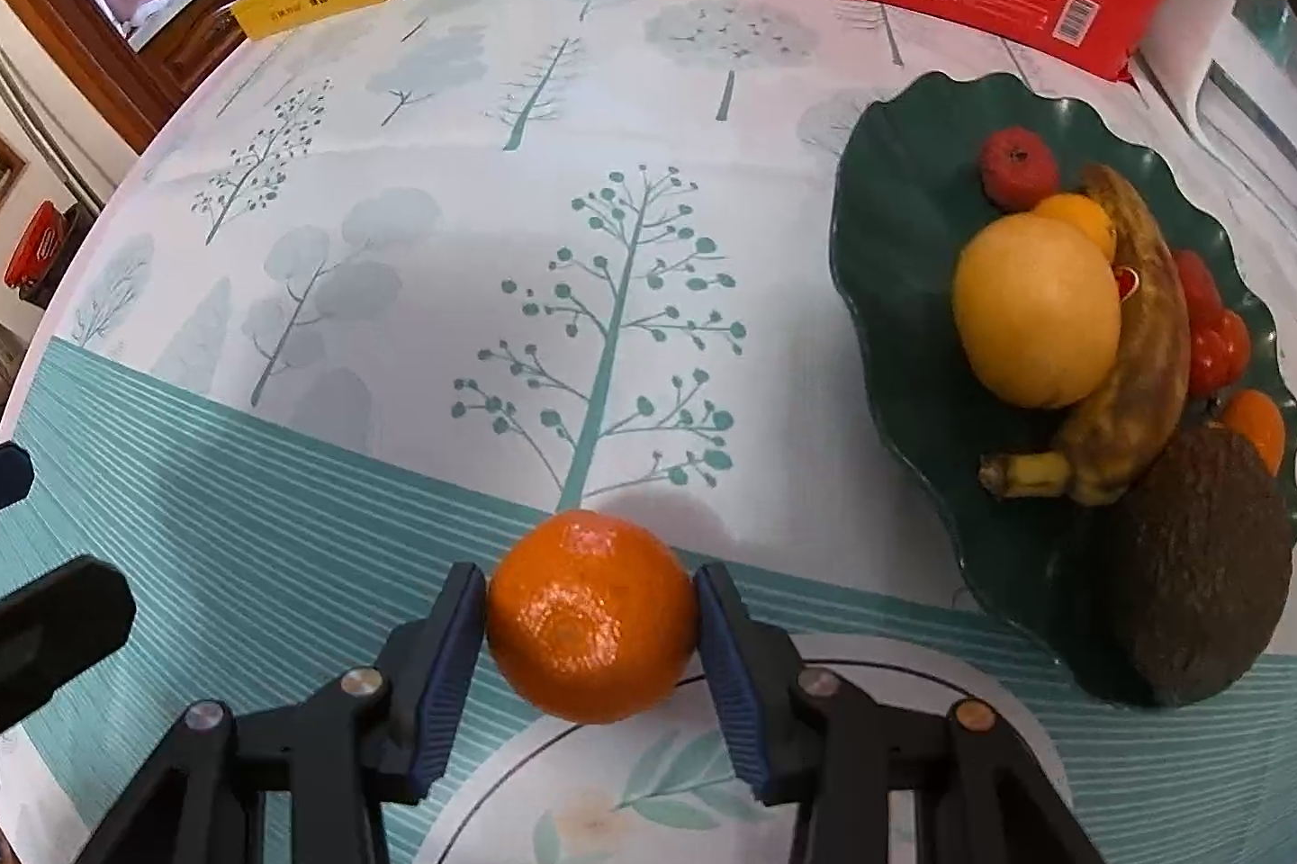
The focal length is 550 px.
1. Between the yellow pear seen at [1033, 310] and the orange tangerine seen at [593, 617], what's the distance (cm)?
12 cm
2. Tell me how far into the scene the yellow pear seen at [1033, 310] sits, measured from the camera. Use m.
0.10 m
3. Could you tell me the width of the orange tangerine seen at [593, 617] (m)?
0.04 m
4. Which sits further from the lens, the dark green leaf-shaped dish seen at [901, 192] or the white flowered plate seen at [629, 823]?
the dark green leaf-shaped dish
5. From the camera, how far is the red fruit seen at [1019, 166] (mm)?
128 mm
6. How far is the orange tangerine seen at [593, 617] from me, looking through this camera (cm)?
10 cm
